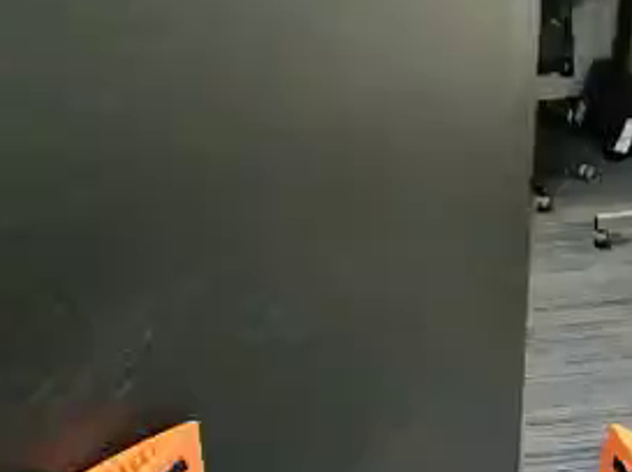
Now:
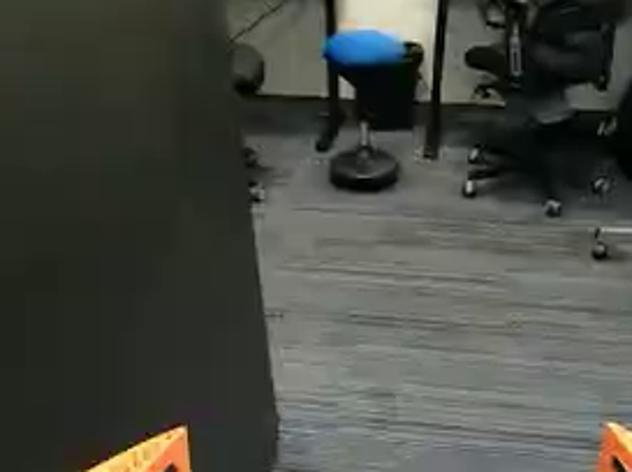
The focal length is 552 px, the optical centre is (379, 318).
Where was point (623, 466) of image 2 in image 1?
on the gripper
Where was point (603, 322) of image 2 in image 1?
[624, 314]
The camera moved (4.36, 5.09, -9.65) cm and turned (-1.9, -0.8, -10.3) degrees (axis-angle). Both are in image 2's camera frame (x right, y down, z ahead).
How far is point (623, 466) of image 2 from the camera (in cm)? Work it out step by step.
In image 1: it moves with the camera, so can't triangulate
Depth by eye ≈ 16.5 cm
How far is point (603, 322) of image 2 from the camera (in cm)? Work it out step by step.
In image 1: (624, 314)
Lens distortion: small
Corrected for the turn = (624, 314) rotated by (1.9, 0.8, 10.3) degrees = (631, 341)
Disparity in x = 631 - 603 = 28 px
Pixels from centre = 631 - 379 = 252 px
Depth = (focal length · move right - pixels from centre · move ahead) / disparity = (552 · 4.36 - 252 · (-9.65)) / 28 = (2406.72 - (-2431.8)) / 28 = 4838.52 / 28 = 172.8 cm
